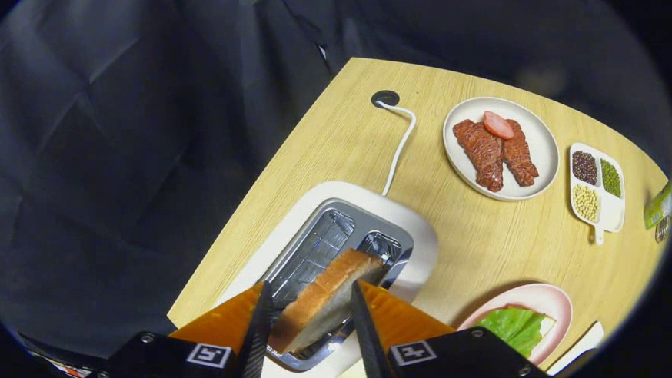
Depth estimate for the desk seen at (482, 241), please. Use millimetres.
about 299 mm
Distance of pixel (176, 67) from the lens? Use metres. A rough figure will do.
about 0.54 m
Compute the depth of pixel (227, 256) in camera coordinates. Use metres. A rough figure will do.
about 0.41 m
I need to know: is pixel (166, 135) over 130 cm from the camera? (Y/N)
N
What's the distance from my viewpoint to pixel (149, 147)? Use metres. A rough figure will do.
about 0.57 m
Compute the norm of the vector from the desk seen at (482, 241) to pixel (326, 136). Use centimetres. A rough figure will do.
about 34 cm
